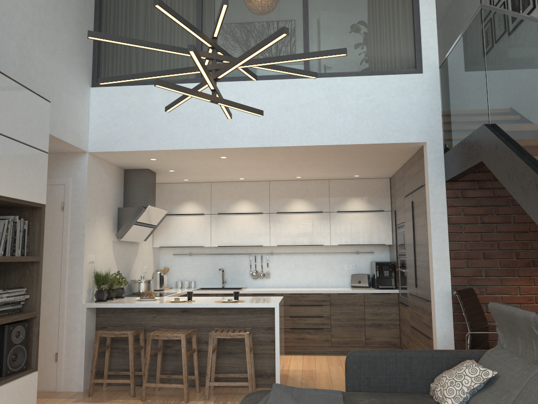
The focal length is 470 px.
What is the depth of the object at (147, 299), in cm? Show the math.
Opposite edges: (135, 299), (160, 299)
Actual size ≈ 26.5 cm
Size in the image = 160 - 135 = 25 px
Depth = focal length × actual size / size in the image = 470 × 26.5 / 25 = 498.2 cm
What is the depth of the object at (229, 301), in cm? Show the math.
Opposite edges: (219, 300), (239, 301)
Actual size ≈ 19.6 cm
Size in the image = √((239 - 219)² + (301 - 300)²) = 20 px
Depth = focal length × actual size / size in the image = 470 × 19.6 / 20 = 460.6 cm
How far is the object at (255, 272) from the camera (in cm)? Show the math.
Opposite edges: (261, 254), (261, 278)
Actual size ≈ 35.6 cm
Size in the image = 278 - 254 = 24 px
Depth = focal length × actual size / size in the image = 470 × 35.6 / 24 = 697.2 cm
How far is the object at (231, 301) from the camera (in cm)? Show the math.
Opposite edges: (215, 301), (244, 301)
Actual size ≈ 29.8 cm
Size in the image = 244 - 215 = 29 px
Depth = focal length × actual size / size in the image = 470 × 29.8 / 29 = 483.0 cm
